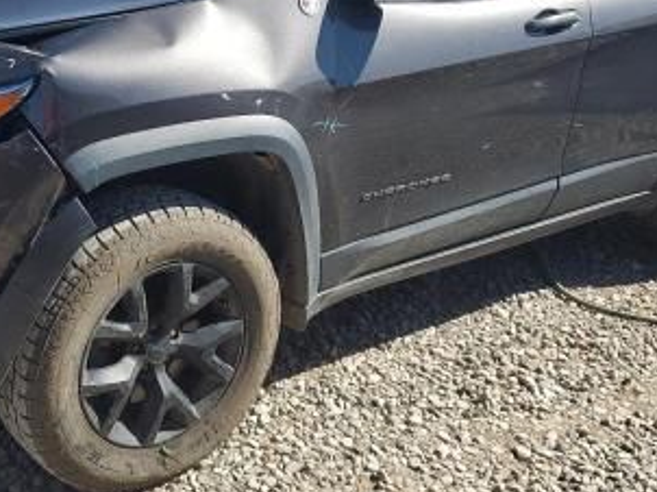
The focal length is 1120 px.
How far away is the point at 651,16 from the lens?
4070 mm

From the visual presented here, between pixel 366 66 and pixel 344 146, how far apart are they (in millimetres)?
237

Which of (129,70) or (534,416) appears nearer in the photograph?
(129,70)

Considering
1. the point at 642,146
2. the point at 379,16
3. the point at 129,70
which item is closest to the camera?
the point at 129,70

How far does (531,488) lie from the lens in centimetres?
328

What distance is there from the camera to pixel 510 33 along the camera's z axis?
3.56m

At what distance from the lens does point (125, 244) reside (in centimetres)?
269

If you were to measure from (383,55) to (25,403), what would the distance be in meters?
1.38

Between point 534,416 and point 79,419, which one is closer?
point 79,419

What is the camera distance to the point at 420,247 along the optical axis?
3.57 m

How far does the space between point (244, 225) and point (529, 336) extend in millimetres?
1472

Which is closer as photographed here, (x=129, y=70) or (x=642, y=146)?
(x=129, y=70)

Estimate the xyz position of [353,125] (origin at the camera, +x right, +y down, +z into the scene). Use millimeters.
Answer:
(70, -341, 3153)

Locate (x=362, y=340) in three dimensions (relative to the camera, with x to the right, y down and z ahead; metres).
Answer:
(0.11, 0.33, 3.96)

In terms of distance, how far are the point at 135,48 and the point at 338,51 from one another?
2.07ft

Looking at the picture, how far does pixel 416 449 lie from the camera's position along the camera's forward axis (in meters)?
3.40

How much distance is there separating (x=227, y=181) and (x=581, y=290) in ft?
6.56

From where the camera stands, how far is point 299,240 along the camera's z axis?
10.3 ft

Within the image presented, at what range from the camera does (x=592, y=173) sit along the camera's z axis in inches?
161

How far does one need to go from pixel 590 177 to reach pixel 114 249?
2.06 m

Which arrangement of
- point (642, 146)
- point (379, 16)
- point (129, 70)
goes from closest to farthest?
point (129, 70) → point (379, 16) → point (642, 146)

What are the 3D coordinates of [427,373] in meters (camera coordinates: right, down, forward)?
(0.33, 0.42, 3.81)

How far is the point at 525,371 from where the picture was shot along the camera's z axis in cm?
392
